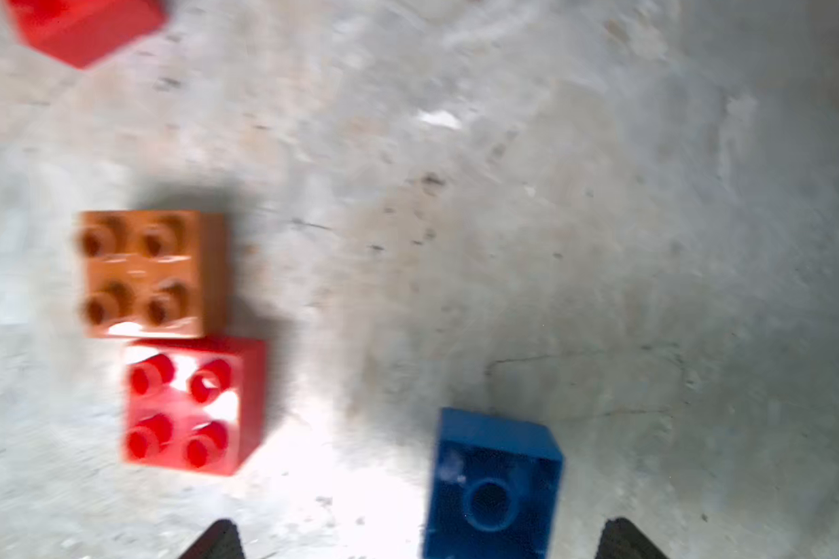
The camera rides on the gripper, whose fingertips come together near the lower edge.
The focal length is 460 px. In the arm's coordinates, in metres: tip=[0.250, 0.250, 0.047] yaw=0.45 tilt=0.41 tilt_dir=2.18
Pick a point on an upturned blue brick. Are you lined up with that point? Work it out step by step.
Upturned blue brick: at (493, 496)
Going straight down, the gripper lands at: (421, 456)
Gap right in the image ≈ 0.019 m
Gap up in the image ≈ -0.002 m
Image right, in the arm's axes = (cos(yaw), sin(yaw)) = (cos(0.45), sin(0.45)) = (0.900, 0.435)
Image up, in the arm's axes = (-sin(yaw), cos(yaw)) = (-0.435, 0.900)
Move = gap right * image right + gap up * image up = 0.019 * (0.900, 0.435) + (-0.002) * (-0.435, 0.900) = (0.018, 0.006) m
Target = tip + move = (0.250, 0.250) + (0.018, 0.006) = (0.268, 0.256) m
Length of the move = sqrt(0.018^2 + 0.006^2) = 0.019 m
Lined up (within 0.02 m)? 0.019 < 0.02, so yes
